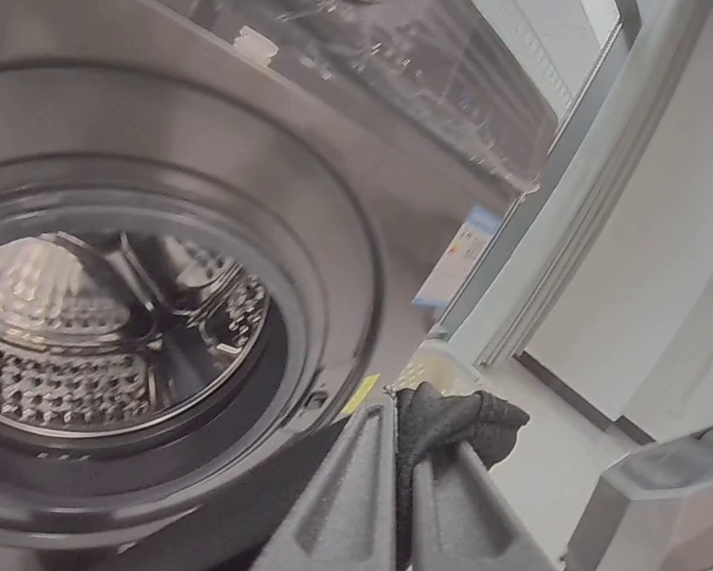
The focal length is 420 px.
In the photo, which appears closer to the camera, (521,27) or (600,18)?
(521,27)

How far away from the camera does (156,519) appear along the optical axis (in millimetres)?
400

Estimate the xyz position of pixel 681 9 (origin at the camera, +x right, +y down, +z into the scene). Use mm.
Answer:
(1696, -1344, 1428)

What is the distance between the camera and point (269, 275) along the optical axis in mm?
281

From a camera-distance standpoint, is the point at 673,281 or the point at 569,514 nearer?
the point at 569,514

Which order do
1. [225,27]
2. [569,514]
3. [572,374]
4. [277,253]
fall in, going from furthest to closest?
[572,374], [569,514], [277,253], [225,27]

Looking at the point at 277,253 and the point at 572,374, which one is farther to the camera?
the point at 572,374

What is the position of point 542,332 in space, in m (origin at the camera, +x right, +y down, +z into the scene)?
(1.095, 0.311, 2.360)

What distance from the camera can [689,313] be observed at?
188.4 centimetres

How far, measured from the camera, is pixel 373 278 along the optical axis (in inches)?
13.59

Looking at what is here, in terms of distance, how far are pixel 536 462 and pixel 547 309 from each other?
39.68 inches

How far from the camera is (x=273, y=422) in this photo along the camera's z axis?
39.7 cm

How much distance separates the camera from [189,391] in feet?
1.719

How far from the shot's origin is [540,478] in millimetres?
1410

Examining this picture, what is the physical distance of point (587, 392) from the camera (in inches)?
86.33

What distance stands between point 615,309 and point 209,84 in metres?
2.464

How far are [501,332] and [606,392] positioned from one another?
0.803 meters

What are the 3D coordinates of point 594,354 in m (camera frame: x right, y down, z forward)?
(1.332, 0.445, 2.172)

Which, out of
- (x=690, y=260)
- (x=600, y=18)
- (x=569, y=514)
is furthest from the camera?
(x=690, y=260)

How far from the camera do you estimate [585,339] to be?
7.239 feet

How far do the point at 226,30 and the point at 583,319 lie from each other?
2.479 metres

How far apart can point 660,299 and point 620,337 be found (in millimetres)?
308

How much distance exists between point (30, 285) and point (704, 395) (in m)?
2.840
